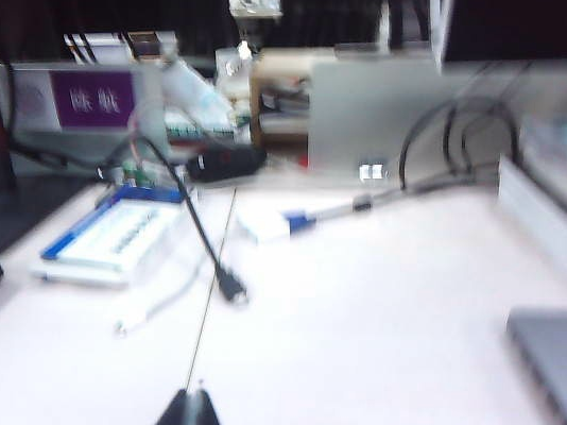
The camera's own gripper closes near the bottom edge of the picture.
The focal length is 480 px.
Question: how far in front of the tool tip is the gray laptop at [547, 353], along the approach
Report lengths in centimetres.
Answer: 17.7 centimetres

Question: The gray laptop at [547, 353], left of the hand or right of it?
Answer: right

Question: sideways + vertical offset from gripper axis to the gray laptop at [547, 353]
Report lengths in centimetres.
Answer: right 21.5 centimetres and down 16.1 centimetres

